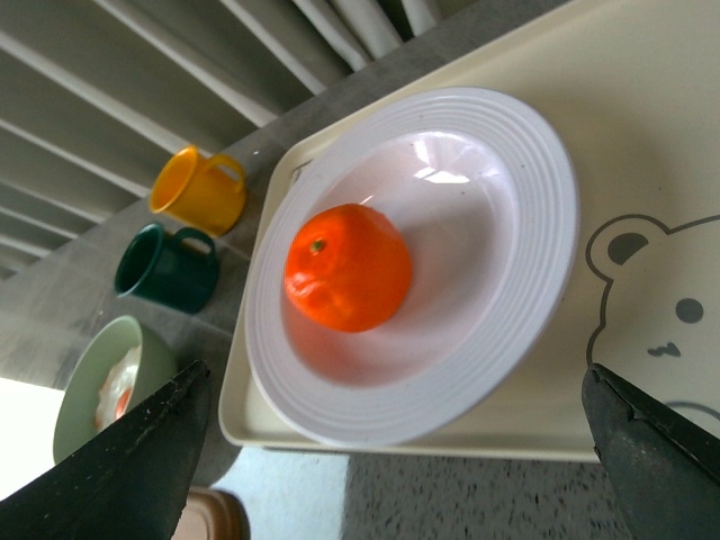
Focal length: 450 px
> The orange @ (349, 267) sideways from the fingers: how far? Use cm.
1.4 left
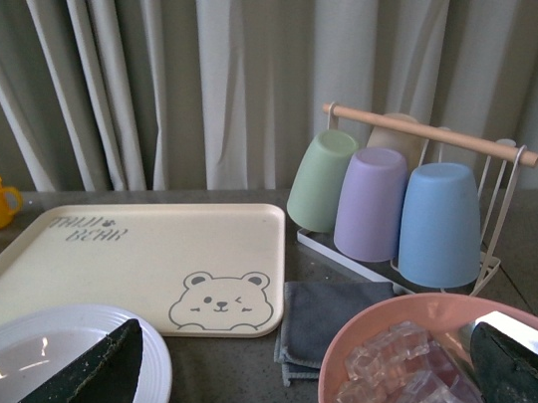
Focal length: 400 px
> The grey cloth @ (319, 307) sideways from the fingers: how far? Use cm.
3.9 right
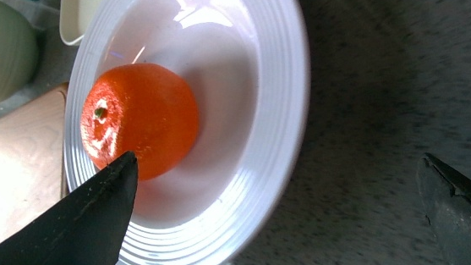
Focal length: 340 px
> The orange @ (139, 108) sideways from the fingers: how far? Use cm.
6.8 left
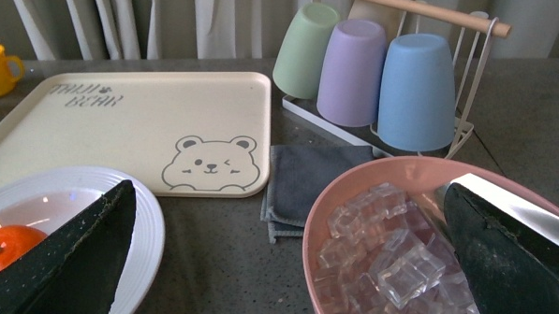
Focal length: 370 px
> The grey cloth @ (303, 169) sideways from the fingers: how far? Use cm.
4.1 right
